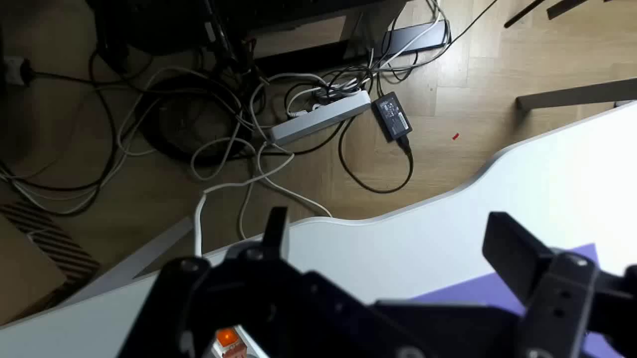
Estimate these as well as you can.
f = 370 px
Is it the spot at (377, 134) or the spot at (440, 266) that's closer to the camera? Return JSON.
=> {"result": "spot at (440, 266)"}
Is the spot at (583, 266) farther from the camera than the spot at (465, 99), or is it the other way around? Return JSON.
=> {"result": "spot at (465, 99)"}
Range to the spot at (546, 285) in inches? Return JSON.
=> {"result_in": 3.7}
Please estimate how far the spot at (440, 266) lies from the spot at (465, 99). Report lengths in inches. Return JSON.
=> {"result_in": 36.3}
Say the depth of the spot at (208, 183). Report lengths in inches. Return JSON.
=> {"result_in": 49.1}
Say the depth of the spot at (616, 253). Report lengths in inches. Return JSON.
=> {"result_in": 18.0}
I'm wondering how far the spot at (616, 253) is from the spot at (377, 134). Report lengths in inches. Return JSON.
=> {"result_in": 32.9}
